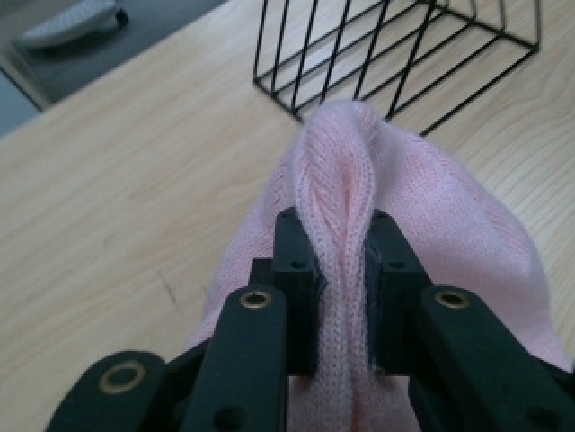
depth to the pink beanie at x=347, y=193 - 10.0 centimetres
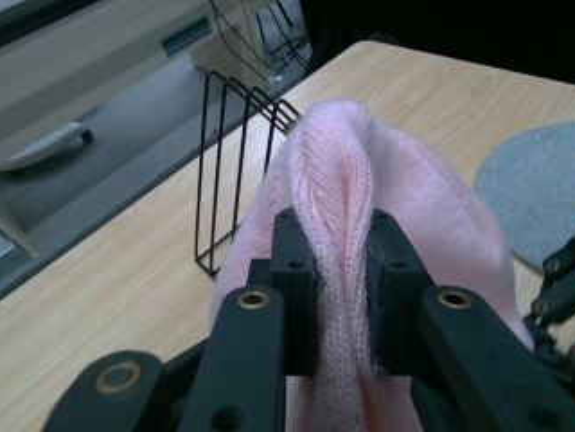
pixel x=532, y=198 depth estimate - 38.6 centimetres
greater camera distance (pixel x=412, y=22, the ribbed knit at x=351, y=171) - pixel x=412, y=22
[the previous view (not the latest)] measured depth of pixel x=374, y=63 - 34.5 centimetres
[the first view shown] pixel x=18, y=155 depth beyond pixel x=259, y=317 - 31.2 centimetres
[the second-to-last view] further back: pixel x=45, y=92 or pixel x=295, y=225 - pixel x=45, y=92
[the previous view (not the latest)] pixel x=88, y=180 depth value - 34.0 centimetres
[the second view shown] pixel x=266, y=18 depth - 214.3 centimetres
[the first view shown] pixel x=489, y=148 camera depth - 27.6 centimetres
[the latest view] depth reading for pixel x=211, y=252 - 41.0 centimetres
